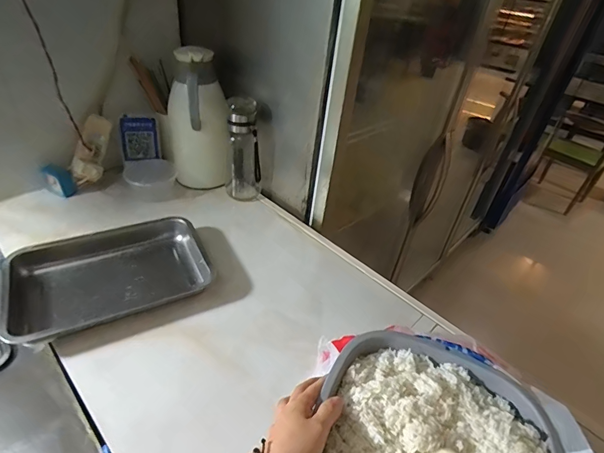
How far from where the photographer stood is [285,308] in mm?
654

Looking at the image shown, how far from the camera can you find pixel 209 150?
2.808 ft

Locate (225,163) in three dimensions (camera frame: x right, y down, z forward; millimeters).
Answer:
(-180, -148, 875)

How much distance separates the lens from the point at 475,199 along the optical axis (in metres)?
2.20

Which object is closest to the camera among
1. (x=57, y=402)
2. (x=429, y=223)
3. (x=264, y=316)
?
(x=264, y=316)

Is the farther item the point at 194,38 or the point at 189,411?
the point at 194,38

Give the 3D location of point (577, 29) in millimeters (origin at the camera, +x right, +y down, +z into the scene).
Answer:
(1227, -877, 1664)

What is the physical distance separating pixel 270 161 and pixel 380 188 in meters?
0.50

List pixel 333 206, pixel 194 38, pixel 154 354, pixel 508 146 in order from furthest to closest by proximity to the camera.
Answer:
pixel 508 146 → pixel 333 206 → pixel 194 38 → pixel 154 354

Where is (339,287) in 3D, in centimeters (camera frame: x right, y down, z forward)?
(7.1, 11.7, 71.3)

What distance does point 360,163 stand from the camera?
3.822 feet

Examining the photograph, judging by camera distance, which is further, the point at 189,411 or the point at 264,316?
the point at 264,316

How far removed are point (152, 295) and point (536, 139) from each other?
2076 millimetres

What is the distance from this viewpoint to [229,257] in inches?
28.78

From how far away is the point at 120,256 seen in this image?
0.71 meters

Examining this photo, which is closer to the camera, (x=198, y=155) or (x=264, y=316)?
(x=264, y=316)

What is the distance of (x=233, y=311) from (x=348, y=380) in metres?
0.25

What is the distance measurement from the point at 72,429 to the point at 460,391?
2.240 feet

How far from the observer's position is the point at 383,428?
39.9 cm

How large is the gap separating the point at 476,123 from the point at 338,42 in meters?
1.55

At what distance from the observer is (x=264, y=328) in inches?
24.22

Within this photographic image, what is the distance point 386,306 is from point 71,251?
57.4cm

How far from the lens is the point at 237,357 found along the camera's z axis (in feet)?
1.88
